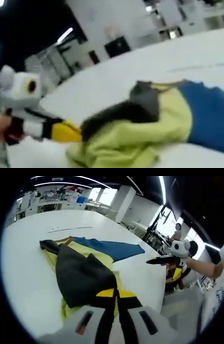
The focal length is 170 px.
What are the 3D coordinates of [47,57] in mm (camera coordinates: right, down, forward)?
(-2271, -1002, 5591)

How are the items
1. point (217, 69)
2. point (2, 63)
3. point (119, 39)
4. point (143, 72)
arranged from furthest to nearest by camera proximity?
1. point (2, 63)
2. point (119, 39)
3. point (143, 72)
4. point (217, 69)

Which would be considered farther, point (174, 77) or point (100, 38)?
point (100, 38)

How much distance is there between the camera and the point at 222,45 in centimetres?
55.7

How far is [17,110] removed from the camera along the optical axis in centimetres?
27.0

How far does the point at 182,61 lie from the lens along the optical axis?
59.0 cm

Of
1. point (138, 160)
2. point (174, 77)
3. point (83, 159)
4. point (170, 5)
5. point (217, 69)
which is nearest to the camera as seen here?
point (138, 160)

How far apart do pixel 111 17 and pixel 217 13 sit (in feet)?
5.923

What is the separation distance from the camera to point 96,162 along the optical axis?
9.05 inches

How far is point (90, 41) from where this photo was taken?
355.1 cm

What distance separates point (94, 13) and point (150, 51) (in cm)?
248.4

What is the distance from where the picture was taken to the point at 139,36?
2.967m

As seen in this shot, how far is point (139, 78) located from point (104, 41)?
9.235 feet

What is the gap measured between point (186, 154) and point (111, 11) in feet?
10.020

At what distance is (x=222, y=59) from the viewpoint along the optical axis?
0.438 m

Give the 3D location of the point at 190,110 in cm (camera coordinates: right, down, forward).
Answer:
(14.5, 4.7, 28.5)

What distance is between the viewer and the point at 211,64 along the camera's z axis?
441 millimetres

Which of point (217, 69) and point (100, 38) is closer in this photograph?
point (217, 69)

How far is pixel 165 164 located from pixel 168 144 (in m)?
0.040

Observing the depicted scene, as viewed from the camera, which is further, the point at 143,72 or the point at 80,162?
the point at 143,72

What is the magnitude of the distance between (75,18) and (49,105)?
2910mm

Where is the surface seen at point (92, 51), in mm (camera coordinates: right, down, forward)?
(-447, -738, 3684)

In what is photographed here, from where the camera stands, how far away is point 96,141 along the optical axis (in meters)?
0.260
